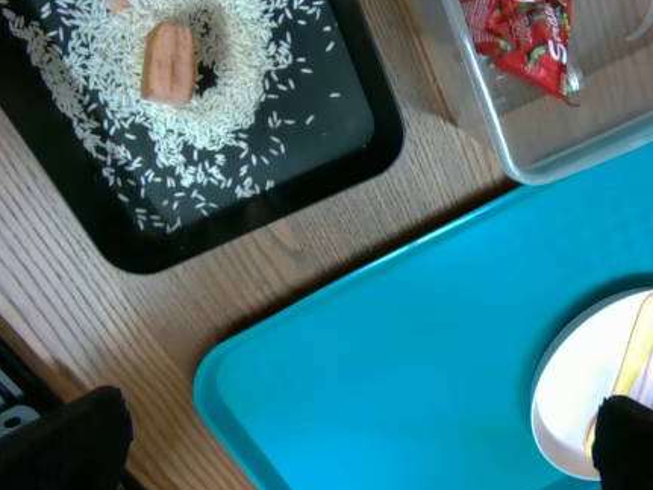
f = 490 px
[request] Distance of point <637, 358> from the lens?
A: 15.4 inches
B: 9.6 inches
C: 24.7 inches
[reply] A: 15.4 inches
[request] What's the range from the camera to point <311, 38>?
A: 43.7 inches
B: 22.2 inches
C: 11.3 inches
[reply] C: 11.3 inches
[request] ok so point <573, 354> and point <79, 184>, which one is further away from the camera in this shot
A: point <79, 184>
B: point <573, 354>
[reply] B: point <573, 354>
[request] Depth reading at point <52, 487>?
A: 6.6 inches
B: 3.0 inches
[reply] B: 3.0 inches
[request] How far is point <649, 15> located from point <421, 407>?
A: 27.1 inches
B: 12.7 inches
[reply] B: 12.7 inches
